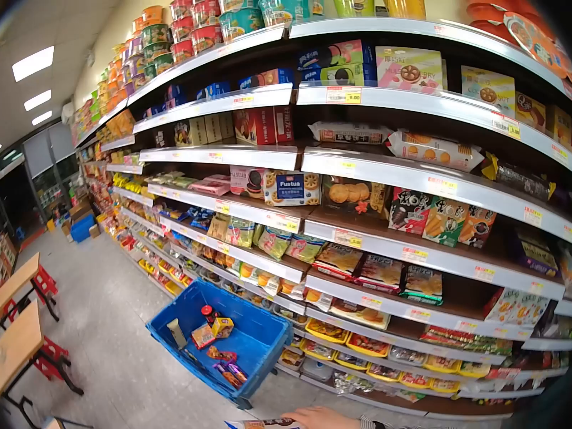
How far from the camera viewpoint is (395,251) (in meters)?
0.46

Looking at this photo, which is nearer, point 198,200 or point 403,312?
point 403,312

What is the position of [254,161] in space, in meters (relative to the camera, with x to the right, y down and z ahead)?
(-0.088, -0.152, 0.610)

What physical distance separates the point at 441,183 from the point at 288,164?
39.9cm

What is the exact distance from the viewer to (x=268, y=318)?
0.88 m

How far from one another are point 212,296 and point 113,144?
1149 millimetres

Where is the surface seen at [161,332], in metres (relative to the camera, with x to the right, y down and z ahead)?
(-0.611, 0.583, 0.844)

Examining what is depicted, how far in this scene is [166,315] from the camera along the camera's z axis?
0.89 metres

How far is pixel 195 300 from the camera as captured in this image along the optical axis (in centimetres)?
105.1

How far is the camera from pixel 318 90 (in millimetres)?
388

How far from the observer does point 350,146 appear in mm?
566

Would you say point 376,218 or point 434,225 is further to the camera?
point 376,218

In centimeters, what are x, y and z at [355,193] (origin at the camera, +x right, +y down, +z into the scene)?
(18.2, -5.5, 55.1)

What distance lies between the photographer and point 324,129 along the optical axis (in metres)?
0.56

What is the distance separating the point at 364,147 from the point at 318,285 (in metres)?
0.43

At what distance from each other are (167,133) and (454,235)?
3.478 feet

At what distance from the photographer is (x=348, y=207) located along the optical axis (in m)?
0.58

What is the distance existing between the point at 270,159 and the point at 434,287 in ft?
1.99

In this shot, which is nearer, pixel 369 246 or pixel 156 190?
pixel 369 246

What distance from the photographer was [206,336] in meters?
1.00

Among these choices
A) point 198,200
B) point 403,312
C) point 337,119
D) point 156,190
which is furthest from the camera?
point 156,190

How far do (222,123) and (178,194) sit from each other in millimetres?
341

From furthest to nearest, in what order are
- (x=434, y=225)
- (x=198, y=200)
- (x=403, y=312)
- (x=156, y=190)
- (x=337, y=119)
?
(x=156, y=190) > (x=198, y=200) > (x=337, y=119) > (x=403, y=312) > (x=434, y=225)
